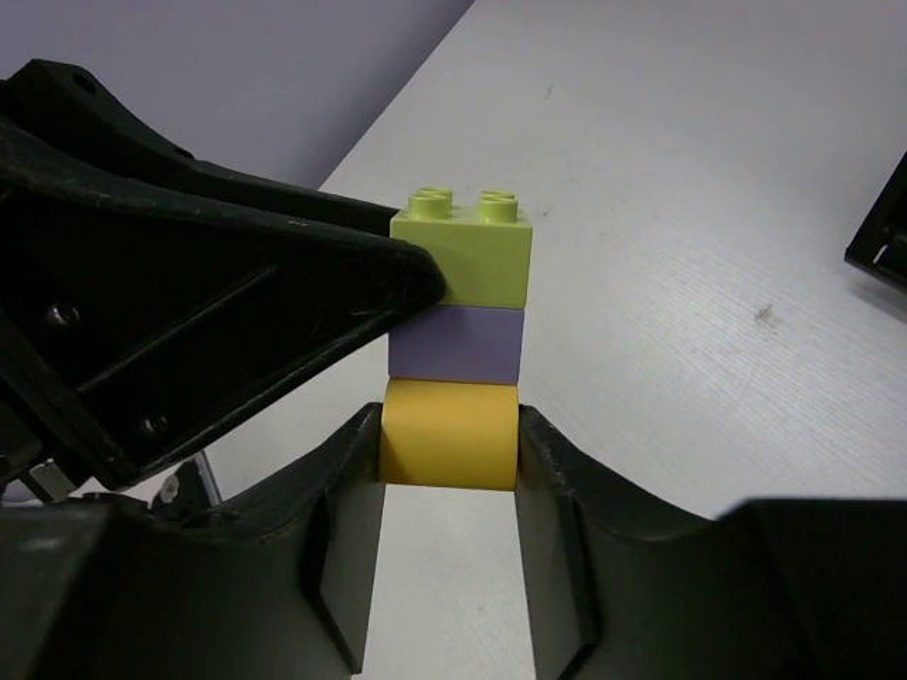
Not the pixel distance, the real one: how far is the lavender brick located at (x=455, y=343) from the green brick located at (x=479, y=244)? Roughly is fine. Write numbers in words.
twenty-four millimetres
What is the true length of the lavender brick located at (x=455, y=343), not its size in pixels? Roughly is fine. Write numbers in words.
thirty-one millimetres
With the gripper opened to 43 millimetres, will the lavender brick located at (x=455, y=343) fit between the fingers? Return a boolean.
true
